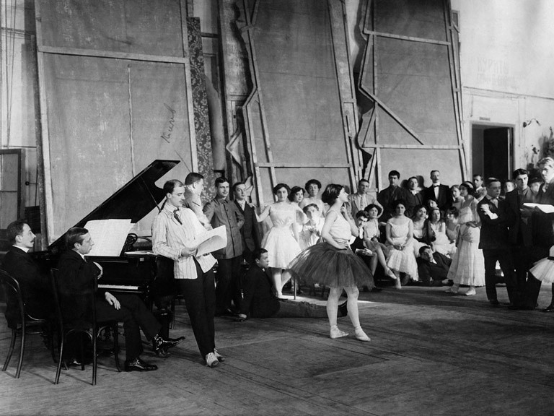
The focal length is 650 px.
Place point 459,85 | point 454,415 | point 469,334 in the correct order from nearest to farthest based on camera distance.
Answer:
1. point 454,415
2. point 469,334
3. point 459,85

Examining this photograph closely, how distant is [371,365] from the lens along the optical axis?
4.76 metres

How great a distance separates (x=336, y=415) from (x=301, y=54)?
7.66m

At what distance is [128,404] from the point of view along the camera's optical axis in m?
3.89

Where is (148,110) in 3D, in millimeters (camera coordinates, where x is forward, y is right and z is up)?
(8750, -1725, 1309)

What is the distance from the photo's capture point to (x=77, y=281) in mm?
4426

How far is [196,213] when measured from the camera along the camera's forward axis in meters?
6.25

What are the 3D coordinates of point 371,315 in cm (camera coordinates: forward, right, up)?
(684, 99, -113)

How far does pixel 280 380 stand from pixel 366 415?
0.89 meters

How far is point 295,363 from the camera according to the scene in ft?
15.9

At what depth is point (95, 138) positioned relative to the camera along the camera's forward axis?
27.2 ft

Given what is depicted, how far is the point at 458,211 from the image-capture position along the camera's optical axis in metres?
9.78

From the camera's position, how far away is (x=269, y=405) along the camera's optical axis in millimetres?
3834

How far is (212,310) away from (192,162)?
436cm

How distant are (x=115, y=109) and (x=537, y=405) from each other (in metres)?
6.41

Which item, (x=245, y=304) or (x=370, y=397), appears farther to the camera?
(x=245, y=304)

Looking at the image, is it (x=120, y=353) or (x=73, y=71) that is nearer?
(x=120, y=353)

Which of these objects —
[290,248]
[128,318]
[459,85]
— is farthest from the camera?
[459,85]

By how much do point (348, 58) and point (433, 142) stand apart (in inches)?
84.6

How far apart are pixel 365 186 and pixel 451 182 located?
2498 mm

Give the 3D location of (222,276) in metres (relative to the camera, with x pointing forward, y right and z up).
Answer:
(6.86, -0.57, -0.72)

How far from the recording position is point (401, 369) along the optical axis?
15.3 ft

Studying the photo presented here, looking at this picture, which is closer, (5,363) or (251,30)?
(5,363)
